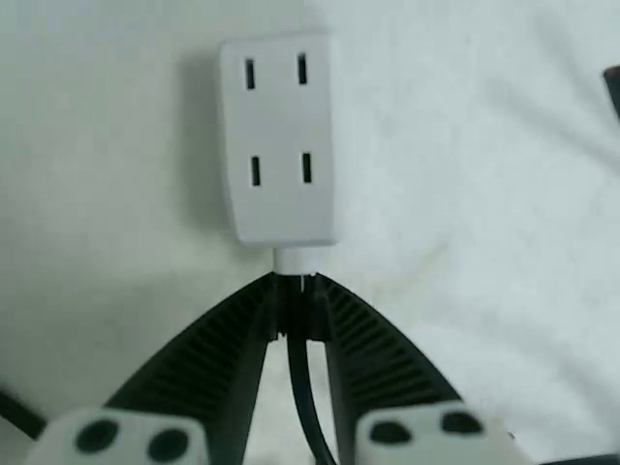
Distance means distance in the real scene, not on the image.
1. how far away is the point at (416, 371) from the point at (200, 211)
About 71mm
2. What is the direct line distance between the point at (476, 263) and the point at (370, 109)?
About 55mm
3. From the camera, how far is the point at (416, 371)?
About 92mm
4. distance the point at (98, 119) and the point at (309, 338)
About 82mm
